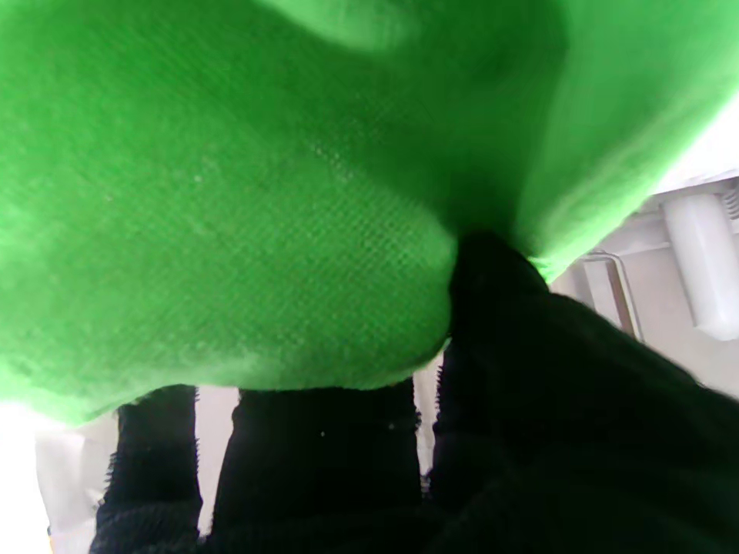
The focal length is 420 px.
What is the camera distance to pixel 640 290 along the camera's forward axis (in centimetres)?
48.7

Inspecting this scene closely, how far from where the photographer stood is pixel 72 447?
1.445ft

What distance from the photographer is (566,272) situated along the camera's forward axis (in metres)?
0.507

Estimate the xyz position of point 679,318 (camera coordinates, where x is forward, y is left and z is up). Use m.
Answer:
(0.476, -0.348, -0.047)

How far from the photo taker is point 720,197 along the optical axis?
481mm

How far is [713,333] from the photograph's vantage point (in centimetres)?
46.7

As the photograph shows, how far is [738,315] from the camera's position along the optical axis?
1.528ft

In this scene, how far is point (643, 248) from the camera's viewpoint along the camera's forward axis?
493mm

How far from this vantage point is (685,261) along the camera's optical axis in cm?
48.0

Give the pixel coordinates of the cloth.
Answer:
[187,201]
